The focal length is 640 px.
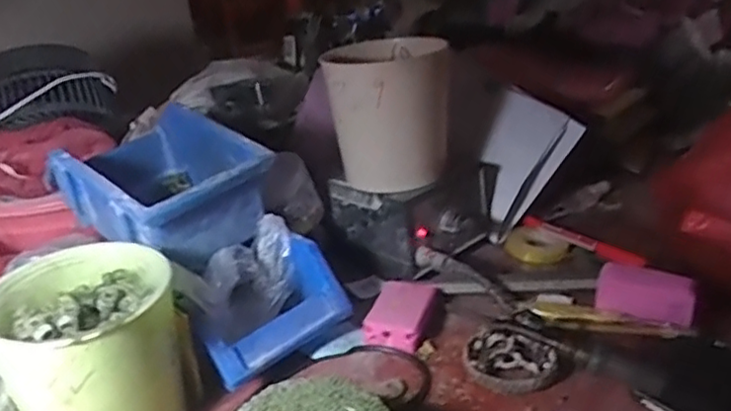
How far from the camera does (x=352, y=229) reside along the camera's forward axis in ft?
2.051

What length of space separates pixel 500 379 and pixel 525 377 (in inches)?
0.76

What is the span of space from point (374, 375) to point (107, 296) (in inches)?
8.05

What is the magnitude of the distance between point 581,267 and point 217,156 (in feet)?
1.148

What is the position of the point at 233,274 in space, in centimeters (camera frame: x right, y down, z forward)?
(-9.9, 5.2, 48.3)

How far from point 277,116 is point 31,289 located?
371mm

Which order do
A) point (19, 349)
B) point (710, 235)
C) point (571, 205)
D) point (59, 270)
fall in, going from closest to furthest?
point (19, 349)
point (59, 270)
point (710, 235)
point (571, 205)

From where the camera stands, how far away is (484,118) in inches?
25.89

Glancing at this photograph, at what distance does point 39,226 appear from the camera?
1.976 feet

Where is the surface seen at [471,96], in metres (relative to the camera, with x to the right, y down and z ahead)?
(0.107, -0.110, 0.646)

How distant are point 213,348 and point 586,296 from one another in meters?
0.316

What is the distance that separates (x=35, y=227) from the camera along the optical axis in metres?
0.604

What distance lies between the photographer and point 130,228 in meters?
0.467

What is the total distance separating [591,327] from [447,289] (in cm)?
12.6

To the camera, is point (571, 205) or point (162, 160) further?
point (571, 205)

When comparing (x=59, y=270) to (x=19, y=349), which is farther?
(x=59, y=270)

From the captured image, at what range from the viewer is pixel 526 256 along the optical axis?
64.0 cm

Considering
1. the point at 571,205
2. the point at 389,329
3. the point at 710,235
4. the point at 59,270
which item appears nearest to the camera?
the point at 59,270

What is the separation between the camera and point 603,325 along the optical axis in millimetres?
514

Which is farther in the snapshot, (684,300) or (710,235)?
(710,235)

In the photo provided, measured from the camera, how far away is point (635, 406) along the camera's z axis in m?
0.446

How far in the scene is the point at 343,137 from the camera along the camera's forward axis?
1.942ft

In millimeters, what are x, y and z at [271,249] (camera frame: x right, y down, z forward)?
(-79, 37, 540)
